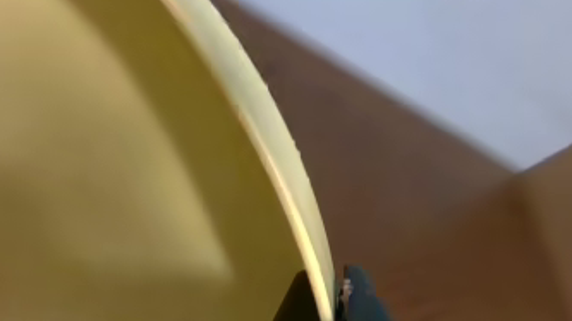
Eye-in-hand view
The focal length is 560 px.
estimated depth of the spot at pixel x=167, y=134: 12 centimeters
estimated depth of the spot at pixel x=404, y=289: 58 centimeters
estimated depth of the spot at pixel x=347, y=114: 68 centimeters
estimated depth of the spot at pixel x=469, y=139: 85 centimeters
estimated depth of the spot at pixel x=83, y=72: 12 centimeters
